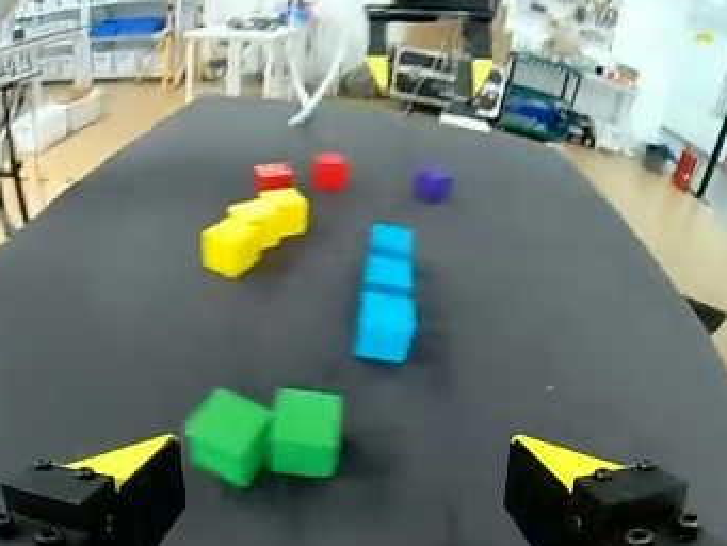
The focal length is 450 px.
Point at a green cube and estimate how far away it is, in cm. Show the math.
Location: (308, 419)
Endpoints: (271, 431), (339, 435)
Apparent size = sqrt((339 - 271)**2 + (435 - 431)**2) = 68 px
Physical size ~ 3.0 cm
Distance from the camera = focal length * physical size / apparent size = 450 * 3.0 / 68 = 19.9 cm
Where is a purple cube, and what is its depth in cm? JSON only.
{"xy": [435, 182], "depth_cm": 46.7}
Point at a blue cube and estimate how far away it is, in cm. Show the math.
Location: (386, 320)
Endpoints: (381, 361), (390, 296)
Apparent size = sqrt((390 - 381)**2 + (361 - 296)**2) = 66 px
Physical size ~ 4.1 cm
Distance from the camera = focal length * physical size / apparent size = 450 * 4.1 / 66 = 28.0 cm
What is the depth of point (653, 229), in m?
2.536
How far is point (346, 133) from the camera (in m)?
0.632
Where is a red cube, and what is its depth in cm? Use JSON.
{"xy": [331, 167], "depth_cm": 45.7}
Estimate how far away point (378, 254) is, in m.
0.332
